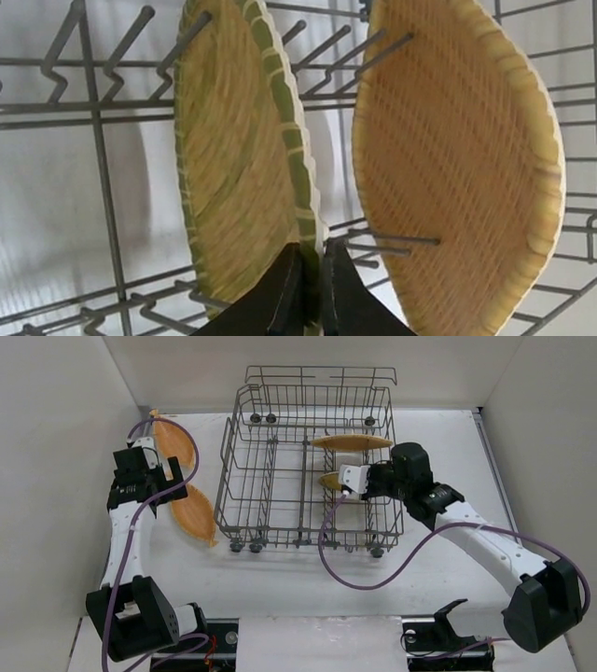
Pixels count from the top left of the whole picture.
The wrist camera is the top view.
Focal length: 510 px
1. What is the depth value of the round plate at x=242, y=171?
19.5 cm.
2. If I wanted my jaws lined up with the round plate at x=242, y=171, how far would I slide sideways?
3.0 cm left.
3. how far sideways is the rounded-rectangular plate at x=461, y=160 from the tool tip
6.9 cm right.
